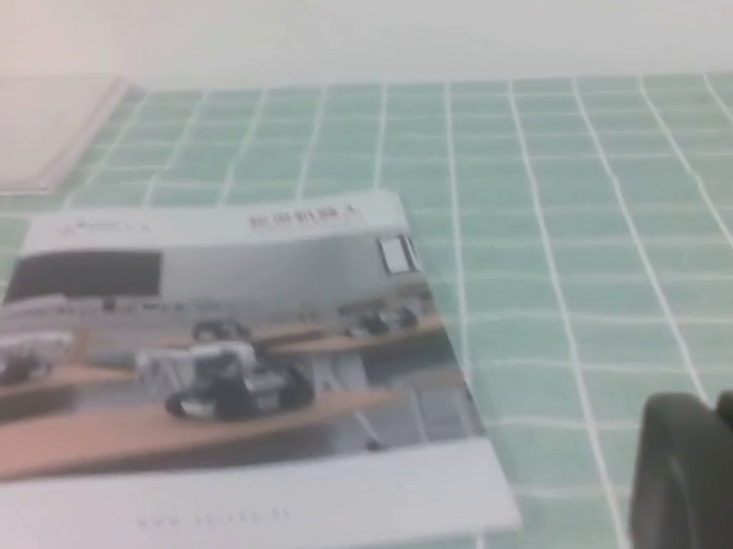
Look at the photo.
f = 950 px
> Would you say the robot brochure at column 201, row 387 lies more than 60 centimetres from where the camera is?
No
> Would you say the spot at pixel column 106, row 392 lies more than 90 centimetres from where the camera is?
No
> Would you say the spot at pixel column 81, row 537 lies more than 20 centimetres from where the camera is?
Yes
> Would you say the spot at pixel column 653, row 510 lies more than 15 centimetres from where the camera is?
No
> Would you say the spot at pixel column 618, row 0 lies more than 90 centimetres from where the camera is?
No
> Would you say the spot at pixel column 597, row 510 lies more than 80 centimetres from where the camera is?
No
